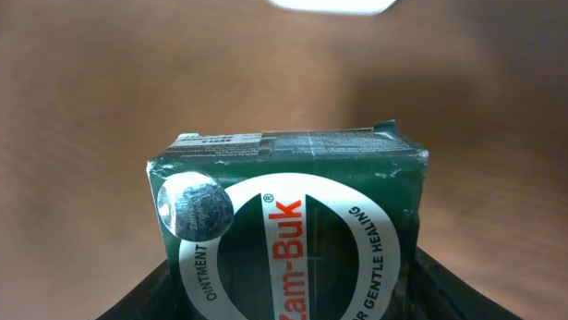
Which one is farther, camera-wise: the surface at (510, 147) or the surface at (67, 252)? the surface at (67, 252)
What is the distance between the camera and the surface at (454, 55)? It's about 0.186 m away.
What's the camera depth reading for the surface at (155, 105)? That's 0.236 m.
